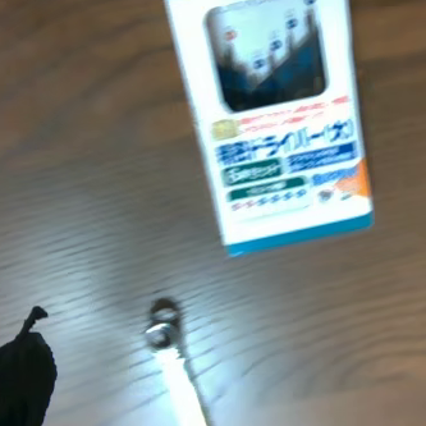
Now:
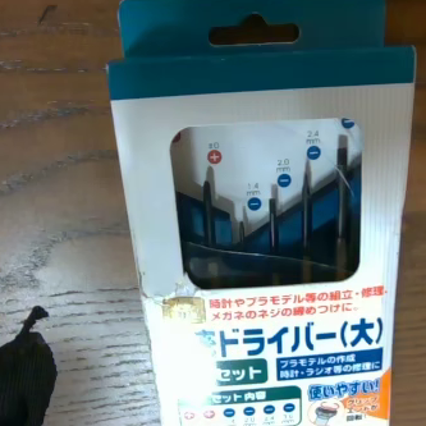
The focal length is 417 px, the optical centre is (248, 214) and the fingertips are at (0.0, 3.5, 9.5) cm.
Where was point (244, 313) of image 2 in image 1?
[263, 125]
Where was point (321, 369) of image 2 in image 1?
[317, 161]
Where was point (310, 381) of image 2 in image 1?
[311, 171]
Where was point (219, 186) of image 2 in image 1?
[235, 55]
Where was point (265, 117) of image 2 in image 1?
out of view
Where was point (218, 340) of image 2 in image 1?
[249, 147]
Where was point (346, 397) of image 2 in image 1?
[337, 181]
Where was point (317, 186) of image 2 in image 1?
[298, 45]
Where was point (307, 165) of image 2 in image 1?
[289, 33]
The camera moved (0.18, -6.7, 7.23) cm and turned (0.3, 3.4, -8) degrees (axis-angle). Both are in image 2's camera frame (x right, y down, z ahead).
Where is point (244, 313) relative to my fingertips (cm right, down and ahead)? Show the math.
Match in image 1: (263, 125)
Lens distortion: small
Without the rotation = (263, 125) rotated by (-0.3, -3.4, 8) degrees = (250, 129)
Parallax in y = 129 - 313 = -184 px
Pixels from centre = 129 - 214 = -85 px
Depth = (focal length · move down - pixels from centre · move ahead) / parallax = (417 · (-6.7) - (-85) · 7.23) / (-184) = (-2793.9 - (-614.55)) / (-184) = -2179.35 / (-184) = 11.8 cm
Right of the camera = (x - centre x) · depth / focal length = (244 - 248) · 11.8 / 417 = -0.1 cm
Down from the camera = (y - centre y) · depth / focal length = (313 - 214) · 11.8 / 417 = 2.8 cm
Offset = (right, down, depth) - fingertips = (-0.1, 2.8, 11.8) - (0.0, 3.5, 9.5) = (-0.1, -0.7, 2.3) cm
Would the fingertips close on that exact spot? no
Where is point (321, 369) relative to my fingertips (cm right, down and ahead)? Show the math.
Match in image 1: (317, 161)
Lens distortion: small
Without the rotation = (317, 161) rotated by (-0.3, -3.4, 8) degrees = (298, 172)
Parallax in y = 172 - 369 = -197 px
Pixels from centre = 172 - 214 = -42 px
Depth = (focal length · move down - pixels from centre · move ahead) / parallax = (417 · (-6.7) - (-42) · 7.23) / (-197) = (-2793.9 - (-303.66)) / (-197) = -2490.24 / (-197) = 12.6 cm
Right of the camera = (x - centre x) · depth / focal length = (321 - 248) · 12.6 / 417 = 2.2 cm
Down from the camera = (y - centre y) · depth / focal length = (369 - 214) · 12.6 / 417 = 4.7 cm
Offset = (right, down, depth) - fingertips = (2.2, 4.7, 12.6) - (0.0, 3.5, 9.5) = (2.2, 1.2, 3.1) cm
Would the fingertips close on that exact spot? no
